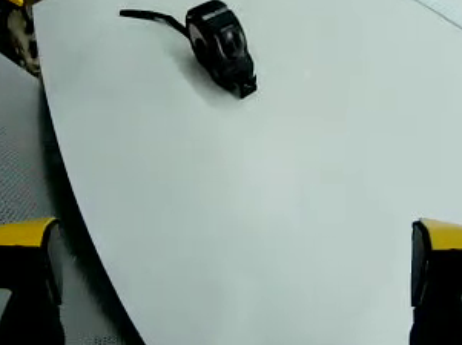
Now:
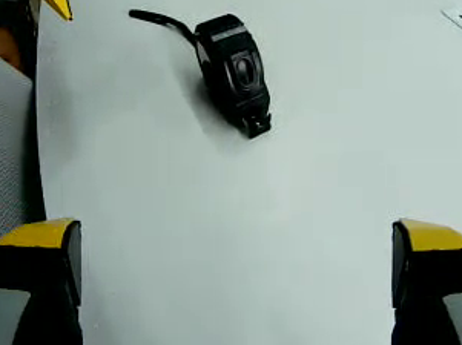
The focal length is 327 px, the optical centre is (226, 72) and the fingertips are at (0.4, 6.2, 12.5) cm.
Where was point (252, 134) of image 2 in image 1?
[242, 94]
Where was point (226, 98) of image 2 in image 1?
[218, 67]
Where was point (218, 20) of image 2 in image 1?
[205, 5]
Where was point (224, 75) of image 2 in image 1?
[216, 47]
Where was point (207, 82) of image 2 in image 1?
[200, 59]
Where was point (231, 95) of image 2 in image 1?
[222, 63]
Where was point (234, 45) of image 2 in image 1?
[222, 21]
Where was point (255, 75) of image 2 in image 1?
[240, 45]
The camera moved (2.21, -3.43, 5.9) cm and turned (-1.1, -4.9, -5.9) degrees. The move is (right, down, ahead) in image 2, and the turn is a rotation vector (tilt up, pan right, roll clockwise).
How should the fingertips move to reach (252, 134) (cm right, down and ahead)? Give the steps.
Same point in image 1: (242, 94)
Lens distortion: small
Without the rotation = (242, 94) rotated by (1.1, 4.9, 5.9) degrees = (268, 91)
Parallax in y = 91 − 134 = -43 px
Pixels from centre = 91 − 72 = 19 px
Depth = (focal length × move down − pixels from centre × move ahead) / parallax = (327 × (-3.43) − 19 × 5.9) / (-43) = (-1121.61 − 112.1) / (-43) = -1233.71 / (-43) = 28.7 cm
Right of the camera = (x − centre x) × depth / focal length = (252 − 226) × 28.7 / 327 = 2.3 cm
Down from the camera = (y − centre y) × depth / focal length = (134 − 72) × 28.7 / 327 = 5.4 cm
From the fingertips = (right, down, depth) − fingertips = (2.3, 5.4, 28.7) − (0.4, 6.2, 12.5) = (1.9, -0.8, 16.2) cm
If I closed now, would that point be between the fingertips? no
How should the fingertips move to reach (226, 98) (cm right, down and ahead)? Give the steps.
Same point in image 1: (218, 67)
Lens distortion: small
Without the rotation = (218, 67) rotated by (1.1, 4.9, 5.9) degrees = (247, 61)
Parallax in y = 61 − 98 = -37 px
Pixels from centre = 61 − 72 = -11 px
Depth = (focal length × move down − pixels from centre × move ahead) / parallax = (327 × (-3.43) − (-11) × 5.9) / (-37) = (-1121.61 − (-64.9)) / (-37) = -1056.71 / (-37) = 28.6 cm
Right of the camera = (x − centre x) × depth / focal length = (226 − 226) × 28.6 / 327 = 0.0 cm
Down from the camera = (y − centre y) × depth / focal length = (98 − 72) × 28.6 / 327 = 2.3 cm
From the fingertips = (right, down, depth) − fingertips = (0.0, 2.3, 28.6) − (0.4, 6.2, 12.5) = (-0.4, -3.9, 16.1) cm
If I closed now, would that point be between the fingertips? no
